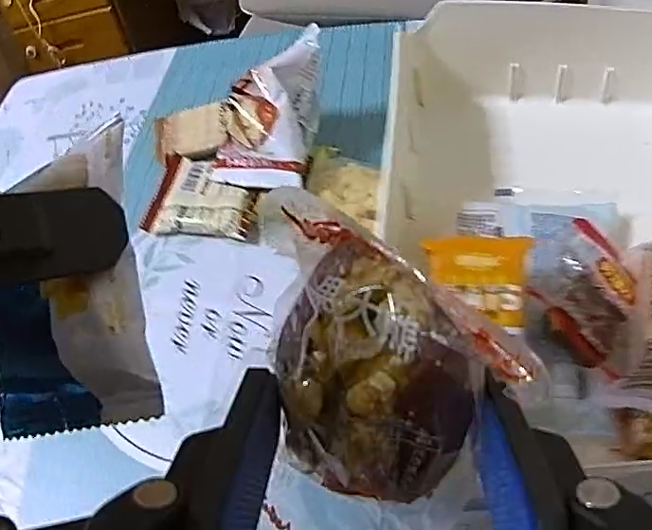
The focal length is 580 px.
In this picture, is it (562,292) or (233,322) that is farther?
(233,322)

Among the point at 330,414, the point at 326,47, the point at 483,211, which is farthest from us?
the point at 326,47

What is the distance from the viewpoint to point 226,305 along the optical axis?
0.361 metres

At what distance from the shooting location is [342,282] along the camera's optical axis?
10.8cm

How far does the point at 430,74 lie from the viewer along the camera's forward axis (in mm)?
410

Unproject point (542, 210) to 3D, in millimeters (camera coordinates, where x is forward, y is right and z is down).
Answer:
(320, 126, -31)

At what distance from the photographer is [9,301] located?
11.4 cm

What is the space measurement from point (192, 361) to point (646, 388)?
0.826 ft

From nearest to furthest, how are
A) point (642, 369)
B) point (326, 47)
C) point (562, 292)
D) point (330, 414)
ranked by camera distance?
point (330, 414)
point (642, 369)
point (562, 292)
point (326, 47)

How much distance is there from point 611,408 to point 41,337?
9.59 inches

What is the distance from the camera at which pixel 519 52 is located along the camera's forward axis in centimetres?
38.5

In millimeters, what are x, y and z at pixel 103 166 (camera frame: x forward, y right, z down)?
(124, -51, -22)

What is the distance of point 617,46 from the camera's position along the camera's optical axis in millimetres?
364

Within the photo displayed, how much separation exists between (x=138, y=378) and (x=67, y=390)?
18mm

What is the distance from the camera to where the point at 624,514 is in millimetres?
67

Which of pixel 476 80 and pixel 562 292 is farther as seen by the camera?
pixel 476 80

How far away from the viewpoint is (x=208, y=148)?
0.426 metres

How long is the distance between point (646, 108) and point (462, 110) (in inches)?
5.92

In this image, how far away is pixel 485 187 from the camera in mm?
376

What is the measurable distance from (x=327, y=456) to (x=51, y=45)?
1485 mm

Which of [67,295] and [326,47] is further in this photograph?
[326,47]

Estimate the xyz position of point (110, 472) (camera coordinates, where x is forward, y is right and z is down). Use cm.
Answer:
(30.9, -12.7, 12.2)

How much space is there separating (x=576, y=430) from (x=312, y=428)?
20.3 centimetres
